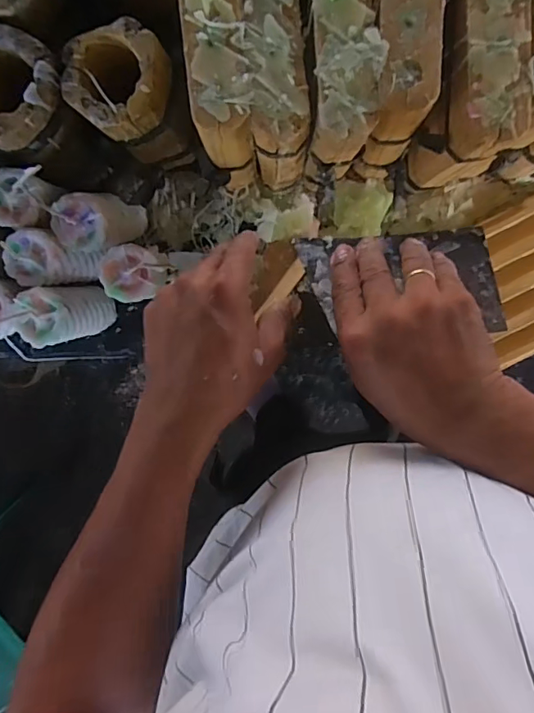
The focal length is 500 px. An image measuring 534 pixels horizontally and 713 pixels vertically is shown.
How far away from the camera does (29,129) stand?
433mm

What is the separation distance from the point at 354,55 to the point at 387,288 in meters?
0.177

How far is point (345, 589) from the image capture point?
0.237 metres

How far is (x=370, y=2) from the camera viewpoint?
1.198 ft

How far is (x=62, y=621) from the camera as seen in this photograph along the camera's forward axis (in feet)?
1.059

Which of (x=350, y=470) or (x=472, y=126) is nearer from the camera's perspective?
(x=350, y=470)

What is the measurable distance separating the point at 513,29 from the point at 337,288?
0.747ft

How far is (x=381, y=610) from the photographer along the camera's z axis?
0.221 m

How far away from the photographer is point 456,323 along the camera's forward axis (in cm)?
30.0

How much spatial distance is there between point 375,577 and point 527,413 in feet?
0.447

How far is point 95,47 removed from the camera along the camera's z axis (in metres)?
0.424

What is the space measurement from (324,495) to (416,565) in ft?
0.253

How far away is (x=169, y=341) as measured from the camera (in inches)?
12.40

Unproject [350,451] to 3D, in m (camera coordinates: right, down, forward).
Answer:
(0.058, 0.066, 0.347)

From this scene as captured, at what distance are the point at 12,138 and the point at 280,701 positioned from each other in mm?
461

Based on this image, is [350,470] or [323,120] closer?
[350,470]

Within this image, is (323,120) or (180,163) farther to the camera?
(180,163)

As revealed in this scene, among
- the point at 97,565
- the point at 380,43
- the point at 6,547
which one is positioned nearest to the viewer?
the point at 97,565

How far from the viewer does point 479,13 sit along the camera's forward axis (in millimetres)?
360

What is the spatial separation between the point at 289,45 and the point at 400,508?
0.332 metres

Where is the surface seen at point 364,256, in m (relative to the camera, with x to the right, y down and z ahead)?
(0.069, -0.071, 0.357)

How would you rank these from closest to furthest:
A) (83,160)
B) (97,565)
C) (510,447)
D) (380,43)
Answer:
(510,447) → (97,565) → (380,43) → (83,160)

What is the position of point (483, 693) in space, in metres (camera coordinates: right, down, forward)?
(0.078, 0.121, 0.180)
